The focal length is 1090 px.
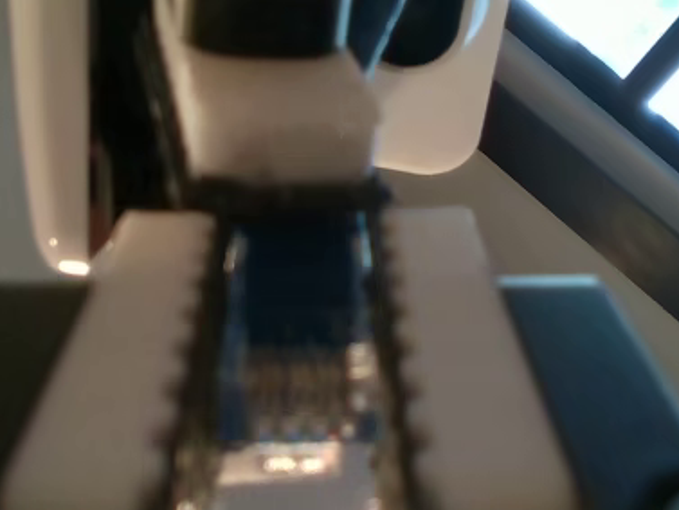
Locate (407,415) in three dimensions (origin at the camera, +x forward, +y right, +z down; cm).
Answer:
(8.0, 0.5, 1.2)

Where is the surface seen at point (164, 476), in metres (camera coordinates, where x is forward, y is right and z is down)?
(0.076, -0.012, 0.015)

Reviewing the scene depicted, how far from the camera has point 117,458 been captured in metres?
0.077

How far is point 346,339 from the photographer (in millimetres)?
106

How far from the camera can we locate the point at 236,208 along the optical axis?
0.402ft

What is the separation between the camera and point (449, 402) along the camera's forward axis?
82 millimetres

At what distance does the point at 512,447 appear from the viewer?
7.7cm

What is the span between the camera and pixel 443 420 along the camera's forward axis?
80 millimetres

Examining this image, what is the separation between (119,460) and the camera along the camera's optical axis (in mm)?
77

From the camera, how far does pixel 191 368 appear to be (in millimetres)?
89

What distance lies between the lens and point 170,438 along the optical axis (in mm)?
77
